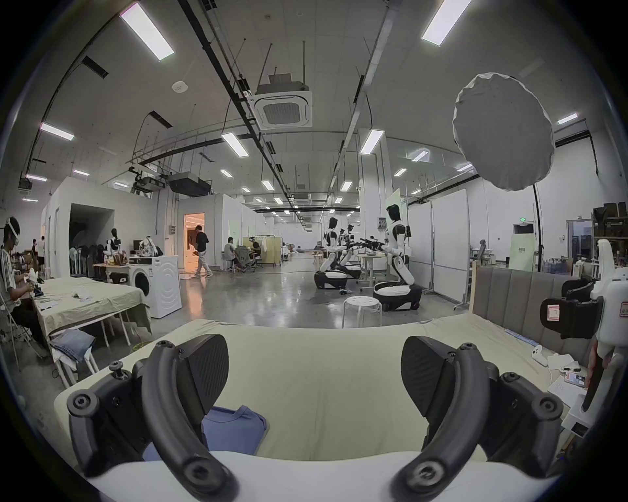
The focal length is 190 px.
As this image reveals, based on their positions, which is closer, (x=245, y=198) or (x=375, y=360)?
(x=375, y=360)

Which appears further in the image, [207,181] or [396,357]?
[207,181]

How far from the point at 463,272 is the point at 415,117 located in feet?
17.84

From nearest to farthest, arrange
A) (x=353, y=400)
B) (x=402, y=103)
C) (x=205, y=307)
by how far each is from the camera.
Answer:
(x=353, y=400)
(x=205, y=307)
(x=402, y=103)

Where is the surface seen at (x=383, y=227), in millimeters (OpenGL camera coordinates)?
(2356, 838, -6018)

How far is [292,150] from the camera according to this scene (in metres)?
7.14

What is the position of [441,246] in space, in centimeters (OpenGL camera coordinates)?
(229.9, 9.7, -287.3)

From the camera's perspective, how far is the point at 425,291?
320.4cm

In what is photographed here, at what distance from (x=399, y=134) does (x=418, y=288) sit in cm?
636.5

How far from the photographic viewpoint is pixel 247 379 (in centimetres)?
55.2

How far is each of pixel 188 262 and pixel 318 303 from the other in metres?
6.42

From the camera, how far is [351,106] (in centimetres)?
453.4

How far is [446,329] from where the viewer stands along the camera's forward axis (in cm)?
85.6

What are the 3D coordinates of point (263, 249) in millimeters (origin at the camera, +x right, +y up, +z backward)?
(-2093, 111, -7482)

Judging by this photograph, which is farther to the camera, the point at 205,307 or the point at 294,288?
the point at 294,288

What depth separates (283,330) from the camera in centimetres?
103.9

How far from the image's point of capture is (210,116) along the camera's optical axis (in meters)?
4.23

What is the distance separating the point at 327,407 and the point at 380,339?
1.776 ft

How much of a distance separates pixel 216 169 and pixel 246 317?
26.280 feet

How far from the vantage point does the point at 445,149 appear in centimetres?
619.0

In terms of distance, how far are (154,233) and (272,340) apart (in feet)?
25.58

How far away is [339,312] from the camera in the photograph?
2.67 metres

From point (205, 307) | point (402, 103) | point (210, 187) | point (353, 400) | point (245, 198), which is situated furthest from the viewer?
point (245, 198)
